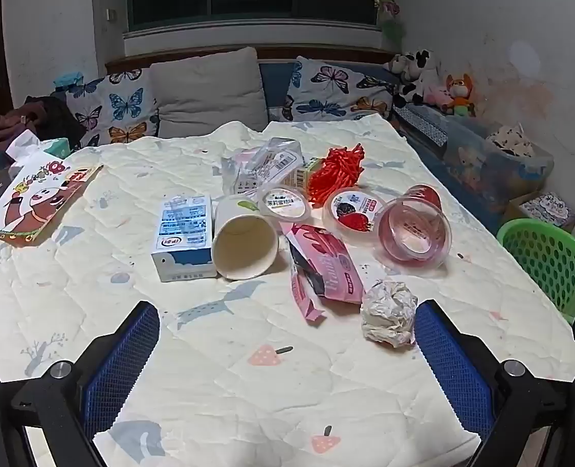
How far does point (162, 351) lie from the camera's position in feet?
0.84

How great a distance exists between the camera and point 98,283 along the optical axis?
318 millimetres

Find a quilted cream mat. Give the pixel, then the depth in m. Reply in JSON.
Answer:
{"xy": [234, 379], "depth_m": 0.240}

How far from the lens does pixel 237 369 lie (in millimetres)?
248

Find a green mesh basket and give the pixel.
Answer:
(556, 266)

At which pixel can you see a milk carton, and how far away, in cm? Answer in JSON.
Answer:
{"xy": [183, 237], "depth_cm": 32.2}

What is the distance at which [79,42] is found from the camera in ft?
4.56

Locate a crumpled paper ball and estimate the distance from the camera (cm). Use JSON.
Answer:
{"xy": [388, 320], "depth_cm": 24.7}

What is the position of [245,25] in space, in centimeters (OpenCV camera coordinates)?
(-31.8, -157.4, 200.2)

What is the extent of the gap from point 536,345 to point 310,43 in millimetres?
2468

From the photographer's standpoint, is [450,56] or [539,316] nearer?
[539,316]

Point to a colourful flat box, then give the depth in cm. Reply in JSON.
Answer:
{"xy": [39, 200], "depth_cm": 44.4}

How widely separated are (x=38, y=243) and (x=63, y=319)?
0.18m

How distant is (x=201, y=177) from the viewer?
0.52 meters

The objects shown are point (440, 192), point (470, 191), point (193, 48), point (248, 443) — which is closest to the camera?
point (248, 443)

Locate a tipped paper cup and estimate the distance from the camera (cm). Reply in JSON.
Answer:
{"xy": [245, 239], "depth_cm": 32.0}

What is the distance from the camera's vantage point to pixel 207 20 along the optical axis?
6.657ft

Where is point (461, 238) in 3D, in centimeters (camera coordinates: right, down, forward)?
(24.3, 0.9, 39.3)

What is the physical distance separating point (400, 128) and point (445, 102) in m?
0.33

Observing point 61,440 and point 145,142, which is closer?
point 61,440

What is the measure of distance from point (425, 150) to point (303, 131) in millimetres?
1035

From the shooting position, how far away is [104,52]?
1594 millimetres

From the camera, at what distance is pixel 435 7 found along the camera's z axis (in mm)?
1387
